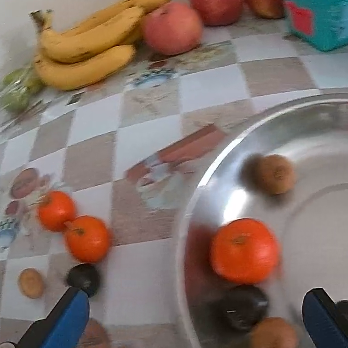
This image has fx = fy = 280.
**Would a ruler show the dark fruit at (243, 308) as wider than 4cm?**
nope

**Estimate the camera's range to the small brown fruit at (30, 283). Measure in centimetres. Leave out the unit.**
19.9

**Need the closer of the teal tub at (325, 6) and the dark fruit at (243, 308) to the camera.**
dark fruit

